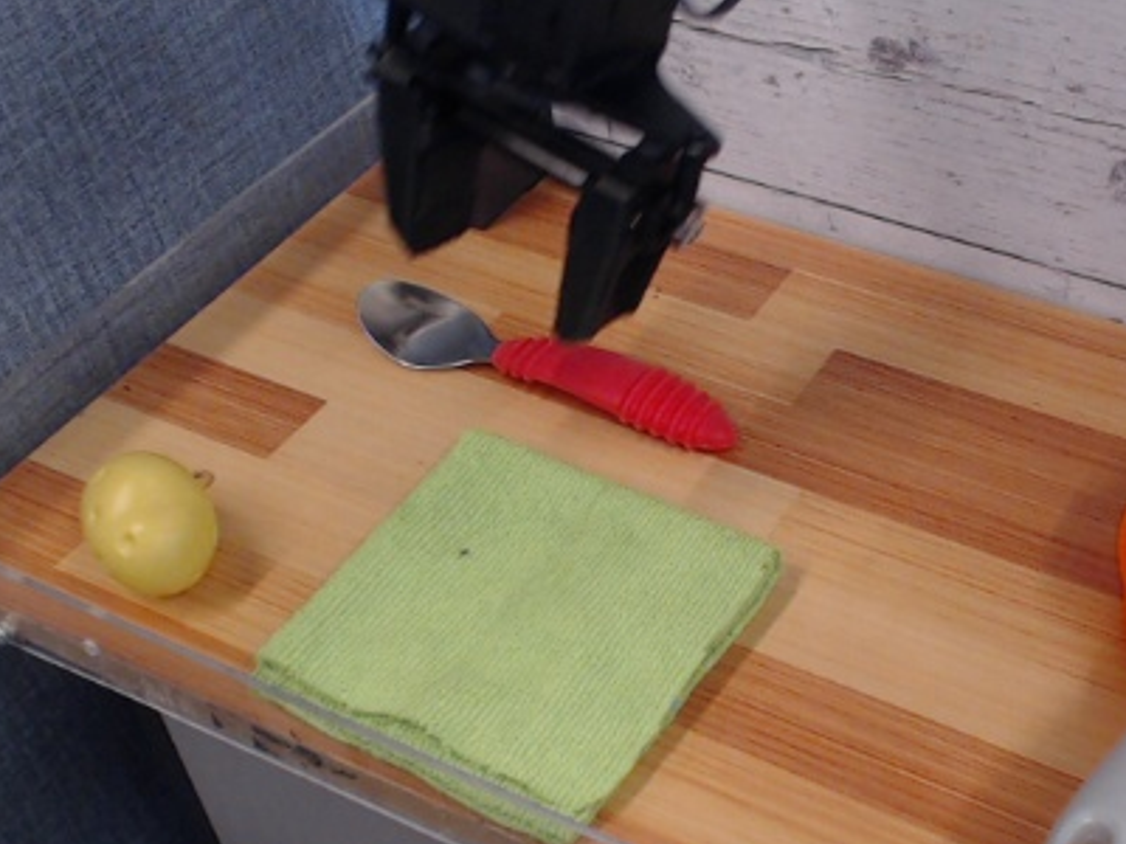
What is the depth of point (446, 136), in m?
0.447
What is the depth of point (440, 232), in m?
0.468
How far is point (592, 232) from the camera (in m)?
0.420
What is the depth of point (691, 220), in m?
0.418
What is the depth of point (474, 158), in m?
0.464
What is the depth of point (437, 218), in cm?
46.3
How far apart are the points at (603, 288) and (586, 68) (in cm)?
5.3
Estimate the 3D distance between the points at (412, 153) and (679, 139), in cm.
7.9
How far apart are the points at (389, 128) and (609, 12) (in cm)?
7.0
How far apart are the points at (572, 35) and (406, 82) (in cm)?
5.4
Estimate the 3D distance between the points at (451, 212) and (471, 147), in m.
0.019
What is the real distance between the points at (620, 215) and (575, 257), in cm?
2.1
